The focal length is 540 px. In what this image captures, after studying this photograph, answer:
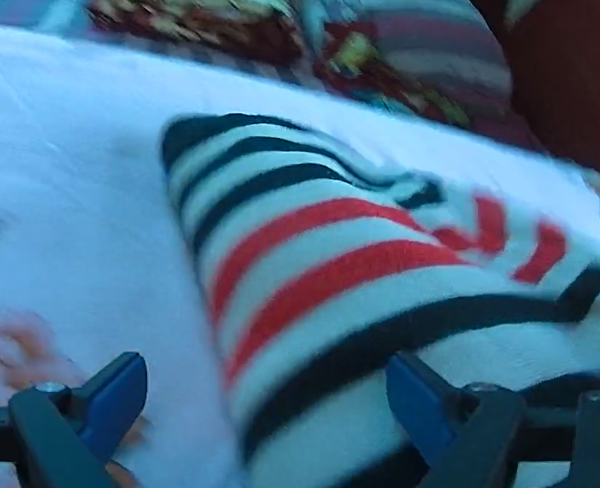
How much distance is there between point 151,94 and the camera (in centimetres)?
40.8

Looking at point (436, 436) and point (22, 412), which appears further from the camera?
point (436, 436)

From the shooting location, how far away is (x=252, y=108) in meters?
0.448

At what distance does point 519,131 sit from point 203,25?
90.1cm

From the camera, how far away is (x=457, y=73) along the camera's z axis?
1.327 meters

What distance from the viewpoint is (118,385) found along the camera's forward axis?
0.122 meters

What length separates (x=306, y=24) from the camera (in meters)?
1.448

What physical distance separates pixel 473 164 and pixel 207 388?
40.1 centimetres

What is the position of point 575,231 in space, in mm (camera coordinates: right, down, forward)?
(284, -12, 512)

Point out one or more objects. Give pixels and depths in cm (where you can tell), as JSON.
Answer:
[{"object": "red petal-shaped headboard", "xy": [591, 60], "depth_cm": 132.0}, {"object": "small striped knit garment", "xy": [359, 265]}]

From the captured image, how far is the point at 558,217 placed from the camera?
0.515 m

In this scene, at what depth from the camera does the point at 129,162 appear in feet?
1.098

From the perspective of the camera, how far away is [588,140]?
1.331 m

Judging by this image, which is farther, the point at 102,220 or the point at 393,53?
the point at 393,53

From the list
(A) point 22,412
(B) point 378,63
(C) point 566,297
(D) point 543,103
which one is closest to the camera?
(A) point 22,412

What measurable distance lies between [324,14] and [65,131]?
124.7cm

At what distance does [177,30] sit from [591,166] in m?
1.109

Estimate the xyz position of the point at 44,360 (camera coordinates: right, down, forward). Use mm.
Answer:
(-107, 50, 209)
